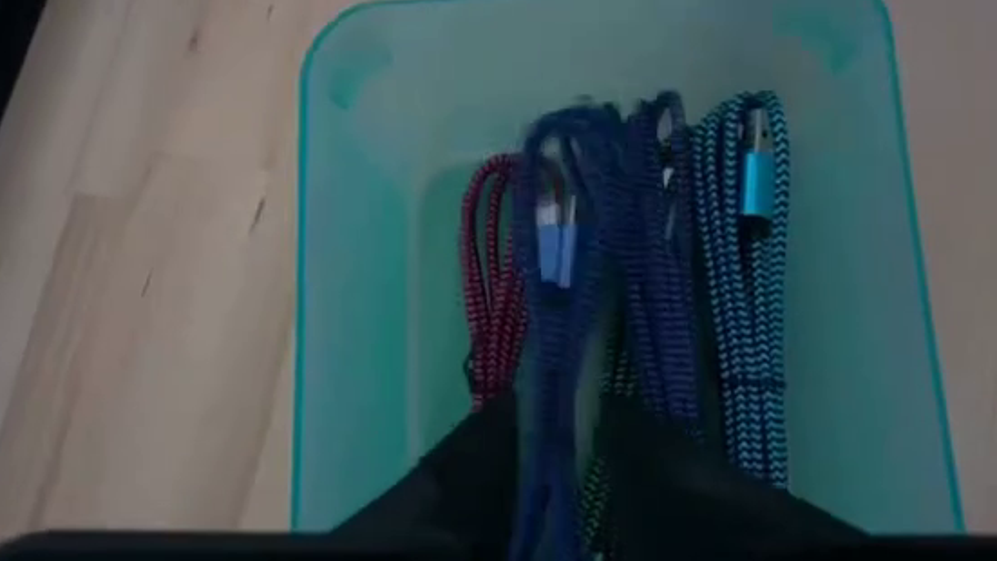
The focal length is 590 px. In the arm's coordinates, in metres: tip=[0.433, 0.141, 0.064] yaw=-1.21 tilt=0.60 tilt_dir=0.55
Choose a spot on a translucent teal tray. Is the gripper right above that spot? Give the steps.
Translucent teal tray: at (433, 73)
Spot straight below the gripper: (575, 434)
Gap right in the picture ≈ -0.043 m
Gap up in the picture ≈ 0.115 m
Picture right, in the arm's axes = (cos(yaw), sin(yaw)) = (cos(-1.21), sin(-1.21)) = (0.353, -0.936)
Picture up, in the arm's axes = (-sin(yaw), cos(yaw)) = (0.936, 0.353)
Move = gap right × picture right + gap up × picture up = -0.043 × (0.353, -0.936) + 0.115 × (0.936, 0.353) = (0.092, 0.081) m
Goal = tip + move = (0.433, 0.141) + (0.092, 0.081) = (0.525, 0.222) m
Distance to move = √(0.092² + 0.081²) = 0.123 m
Lined up (within 0.02 m)? 0.123 ≥ 0.02, so no
